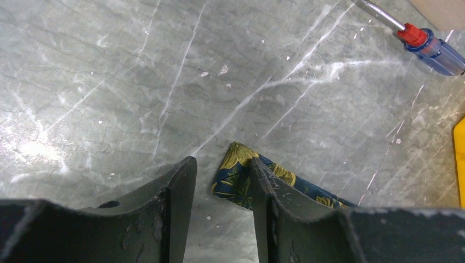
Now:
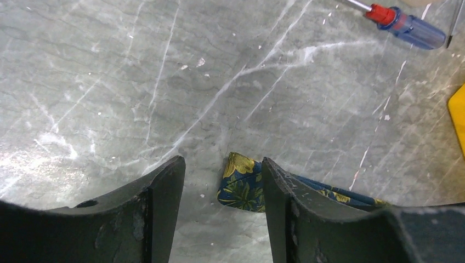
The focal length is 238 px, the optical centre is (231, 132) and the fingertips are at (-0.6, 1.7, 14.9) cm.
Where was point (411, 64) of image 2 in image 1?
[428, 88]
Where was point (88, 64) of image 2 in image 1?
[91, 61]
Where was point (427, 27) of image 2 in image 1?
[452, 53]
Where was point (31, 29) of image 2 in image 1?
[20, 10]
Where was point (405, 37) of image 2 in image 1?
[428, 60]
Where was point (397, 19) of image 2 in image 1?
[428, 42]
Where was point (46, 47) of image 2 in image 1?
[38, 36]
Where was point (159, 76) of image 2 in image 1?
[175, 82]
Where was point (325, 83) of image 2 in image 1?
[347, 102]
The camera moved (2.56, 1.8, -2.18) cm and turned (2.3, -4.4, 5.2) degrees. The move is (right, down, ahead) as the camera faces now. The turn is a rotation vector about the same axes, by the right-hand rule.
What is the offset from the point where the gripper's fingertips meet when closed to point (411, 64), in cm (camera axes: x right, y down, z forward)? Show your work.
Match in image 1: (428, 88)
Lens distortion: small
Corrected for the turn = (428, 88) rotated by (-2.3, 4.4, -5.2) degrees = (454, 76)
Disparity in x = 454 - 411 = 43 px
Pixels from centre = 454 - 231 = 223 px
Depth = (focal length * move right - pixels from centre * move ahead) / disparity = (238 * 2.56 - 223 * (-2.18)) / 43 = (609.28 - (-486.14)) / 43 = 1095.42 / 43 = 25.5 cm
Right of the camera: about 19.6 cm
Down from the camera: about -7.5 cm
From the fingertips = (right, down, depth) - fingertips = (19.6, -7.5, 25.5) - (-0.6, 1.7, 14.9) = (20.2, -9.2, 10.6) cm
Would the fingertips close on that exact spot? no
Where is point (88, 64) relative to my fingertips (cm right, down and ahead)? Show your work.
Match in image 1: (91, 61)
Lens distortion: small
Corrected for the turn = (91, 61) rotated by (-2.3, 4.4, -5.2) degrees = (111, 85)
Disparity in x = 111 - 88 = 23 px
Pixels from centre = 111 - 231 = -120 px
Depth = (focal length * move right - pixels from centre * move ahead) / disparity = (238 * 2.56 - (-120) * (-2.18)) / 23 = (609.28 - 261.6) / 23 = 347.68 / 23 = 15.1 cm
Right of the camera: about -9.2 cm
Down from the camera: about -4.4 cm
From the fingertips = (right, down, depth) - fingertips = (-9.2, -4.4, 15.1) - (-0.6, 1.7, 14.9) = (-8.6, -6.1, 0.2) cm
Would the fingertips close on that exact spot? no
